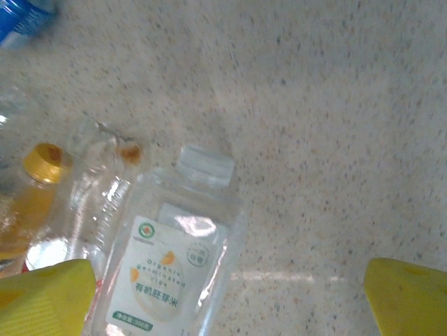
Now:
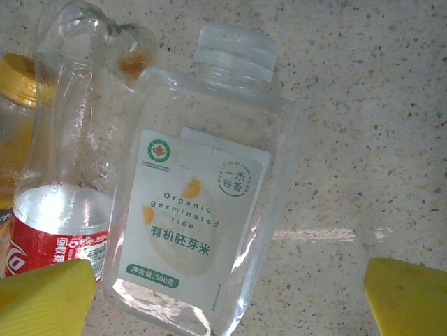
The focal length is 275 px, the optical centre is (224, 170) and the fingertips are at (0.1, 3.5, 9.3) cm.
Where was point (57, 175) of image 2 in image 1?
[66, 234]
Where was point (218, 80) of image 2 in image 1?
[191, 185]
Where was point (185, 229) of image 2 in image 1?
[160, 287]
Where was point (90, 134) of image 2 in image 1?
[96, 207]
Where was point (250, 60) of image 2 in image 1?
[214, 175]
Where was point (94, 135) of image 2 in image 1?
[99, 207]
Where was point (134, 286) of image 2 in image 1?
[117, 329]
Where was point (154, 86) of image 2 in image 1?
[147, 185]
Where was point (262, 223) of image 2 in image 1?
[215, 287]
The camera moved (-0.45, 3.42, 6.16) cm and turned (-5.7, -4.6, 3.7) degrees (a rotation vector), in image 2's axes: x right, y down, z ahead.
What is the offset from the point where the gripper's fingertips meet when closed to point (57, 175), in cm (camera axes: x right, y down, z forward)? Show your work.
Same point in image 1: (66, 234)
Lens distortion: small
Without the rotation = (66, 234) rotated by (5.7, 4.6, -3.7) degrees = (100, 212)
Parallax in x = 100 - 57 = 43 px
Pixels from centre = 100 - 224 = -124 px
Depth = (focal length * move right - pixels from centre * move ahead) / parallax = (275 * (-0.45) - (-124) * 6.16) / 43 = (-123.75 - (-763.84)) / 43 = 640.09 / 43 = 14.9 cm
Right of the camera ≈ -9.2 cm
Down from the camera ≈ 0.2 cm
From the fingertips = (right, down, depth) - fingertips = (-9.2, 0.2, 14.9) - (0.1, 3.5, 9.3) = (-9.3, -3.3, 5.6) cm
Between the fingers? no
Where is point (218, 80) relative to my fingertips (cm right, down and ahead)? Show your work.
Same point in image 1: (191, 185)
Lens distortion: small
Without the rotation = (191, 185) rotated by (5.7, 4.6, -3.7) degrees = (213, 159)
Parallax in y = 159 - 80 = 79 px
Pixels from centre = 159 - 170 = -11 px
Depth = (focal length * move down - pixels from centre * move ahead) / parallax = (275 * 3.42 - (-11) * 6.16) / 79 = (940.5 - (-67.76)) / 79 = 1008.26 / 79 = 12.8 cm
Right of the camera = (x - centre x) * depth / focal length = (218 - 224) * 12.8 / 275 = -0.3 cm
Down from the camera = (y - centre y) * depth / focal length = (80 - 170) * 12.8 / 275 = -4.2 cm
From the fingertips = (right, down, depth) - fingertips = (-0.3, -4.2, 12.8) - (0.1, 3.5, 9.3) = (-0.4, -7.7, 3.5) cm
Between the fingers? no
